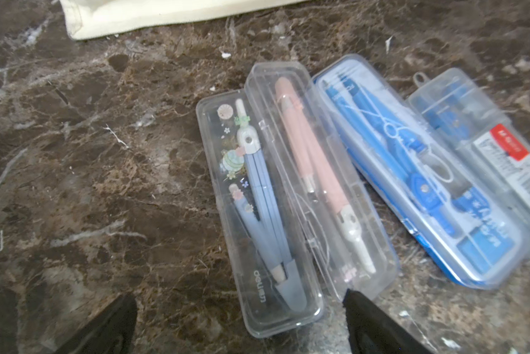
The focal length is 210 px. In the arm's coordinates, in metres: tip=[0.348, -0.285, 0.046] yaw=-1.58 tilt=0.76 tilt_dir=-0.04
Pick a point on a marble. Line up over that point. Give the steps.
Marble: pixel (72, 161)
Going straight down, the gripper lands at: (237, 294)
Error right in the picture ≈ -0.117 m
Error up in the picture ≈ 0.079 m
Picture right, in the arm's axes = (cos(yaw), sin(yaw)) = (cos(-1.58), sin(-1.58)) = (-0.009, -1.000)
Picture up, in the arm's axes = (-sin(yaw), cos(yaw)) = (1.000, -0.009)
Move = error right · picture right + error up · picture up = -0.117 · (-0.009, -1.000) + 0.079 · (1.000, -0.009) = (0.080, 0.116) m
New position = tip + move = (0.348, -0.285) + (0.080, 0.116) = (0.428, -0.169) m
Length of the move = √(0.080² + 0.116²) = 0.141 m
Lined up before moving (within 0.02 m)? 0.141 ≥ 0.02, so no
